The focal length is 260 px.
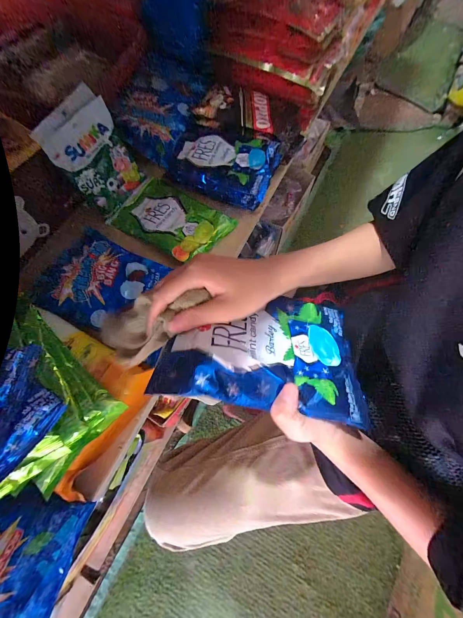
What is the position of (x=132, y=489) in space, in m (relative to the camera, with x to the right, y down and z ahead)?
(-0.264, 0.481, 0.690)

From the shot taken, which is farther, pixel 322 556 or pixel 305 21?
pixel 322 556

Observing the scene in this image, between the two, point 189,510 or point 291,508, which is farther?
point 189,510

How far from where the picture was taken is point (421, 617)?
2.100ft

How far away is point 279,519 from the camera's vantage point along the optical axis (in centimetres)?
36.8

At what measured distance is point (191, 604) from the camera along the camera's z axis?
2.406ft

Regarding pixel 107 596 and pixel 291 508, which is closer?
pixel 291 508

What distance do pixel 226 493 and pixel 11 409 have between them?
30.7 centimetres

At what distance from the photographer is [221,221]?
48.5cm

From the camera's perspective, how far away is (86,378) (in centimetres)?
33.9

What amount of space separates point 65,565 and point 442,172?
62.1 cm

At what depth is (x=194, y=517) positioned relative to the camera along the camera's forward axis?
39.4 centimetres

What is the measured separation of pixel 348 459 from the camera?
0.24 metres

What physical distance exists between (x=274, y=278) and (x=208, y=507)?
1.196 feet

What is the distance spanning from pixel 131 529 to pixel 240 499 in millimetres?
642

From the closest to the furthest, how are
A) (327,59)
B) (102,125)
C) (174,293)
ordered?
(174,293) < (102,125) < (327,59)

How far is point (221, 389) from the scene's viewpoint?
213 millimetres

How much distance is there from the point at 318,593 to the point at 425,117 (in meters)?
2.17

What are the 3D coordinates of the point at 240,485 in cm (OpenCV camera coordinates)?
(1.3, 25.9, 37.9)

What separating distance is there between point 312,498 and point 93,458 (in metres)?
0.31

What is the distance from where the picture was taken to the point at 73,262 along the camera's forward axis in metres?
0.43

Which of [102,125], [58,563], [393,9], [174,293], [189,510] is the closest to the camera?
[174,293]

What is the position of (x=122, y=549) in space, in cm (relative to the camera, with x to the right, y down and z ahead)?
(-32.0, 70.3, 75.8)
